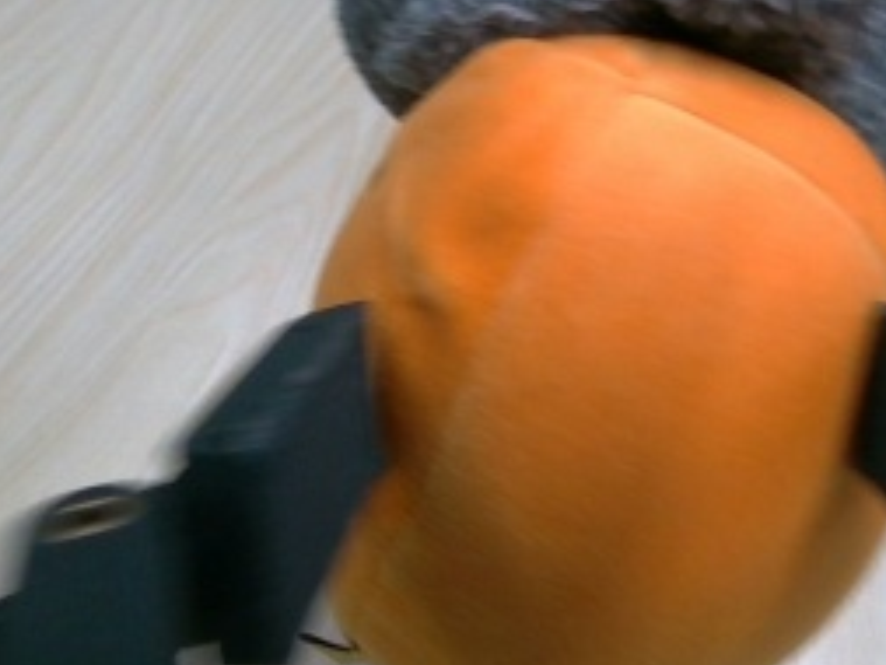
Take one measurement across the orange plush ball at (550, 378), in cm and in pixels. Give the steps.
True size ≈ 5.9 cm
Endpoints: (376, 378), (863, 378)
Apparent size = 863 - 376 = 487 px
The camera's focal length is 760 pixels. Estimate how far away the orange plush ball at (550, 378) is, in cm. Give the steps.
Depth = focal length × true size / apparent size = 760 × 5.9 / 487 = 9.2 cm
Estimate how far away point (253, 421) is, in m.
0.066
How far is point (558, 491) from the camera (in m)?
0.090
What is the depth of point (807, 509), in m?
0.093
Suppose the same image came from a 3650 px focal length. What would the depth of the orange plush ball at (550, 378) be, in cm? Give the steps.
Depth = focal length × true size / apparent size = 3650 × 5.9 / 487 = 44.2 cm
